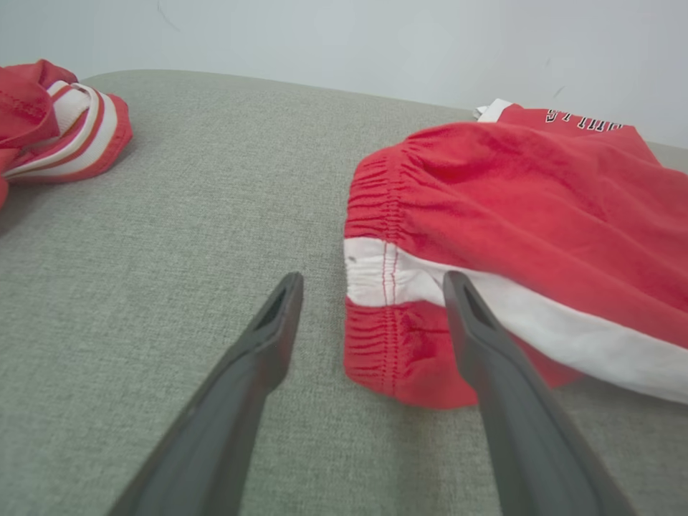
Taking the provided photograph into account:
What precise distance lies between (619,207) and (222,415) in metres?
0.200

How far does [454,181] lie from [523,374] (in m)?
0.097

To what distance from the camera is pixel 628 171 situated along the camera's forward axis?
182mm

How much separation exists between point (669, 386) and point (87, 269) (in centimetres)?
24.7

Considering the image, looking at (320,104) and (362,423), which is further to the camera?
(320,104)

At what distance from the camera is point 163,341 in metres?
0.142

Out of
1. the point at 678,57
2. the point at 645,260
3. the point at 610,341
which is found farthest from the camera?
the point at 678,57

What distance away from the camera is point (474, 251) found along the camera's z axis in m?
0.114

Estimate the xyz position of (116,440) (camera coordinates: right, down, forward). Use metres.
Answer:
(-0.078, 0.063, 0.118)

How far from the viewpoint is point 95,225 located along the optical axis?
0.184 metres

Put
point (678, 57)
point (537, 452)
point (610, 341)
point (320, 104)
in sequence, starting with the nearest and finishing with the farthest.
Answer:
point (537, 452), point (610, 341), point (320, 104), point (678, 57)

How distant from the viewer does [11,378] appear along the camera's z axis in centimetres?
13.1

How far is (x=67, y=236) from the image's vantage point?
0.587 ft

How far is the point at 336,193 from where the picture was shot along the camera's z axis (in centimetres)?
21.2

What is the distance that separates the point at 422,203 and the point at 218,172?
0.492ft

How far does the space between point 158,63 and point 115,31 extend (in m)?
0.072

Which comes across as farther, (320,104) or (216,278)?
(320,104)

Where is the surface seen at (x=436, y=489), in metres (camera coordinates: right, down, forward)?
(0.032, 0.079, 0.111)

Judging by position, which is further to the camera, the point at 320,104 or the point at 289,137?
the point at 320,104

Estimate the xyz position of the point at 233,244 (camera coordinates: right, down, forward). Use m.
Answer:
(-0.055, -0.007, 0.178)

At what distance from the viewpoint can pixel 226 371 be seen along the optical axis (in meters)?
0.073

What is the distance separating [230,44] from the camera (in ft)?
1.763

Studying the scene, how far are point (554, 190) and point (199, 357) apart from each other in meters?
0.173
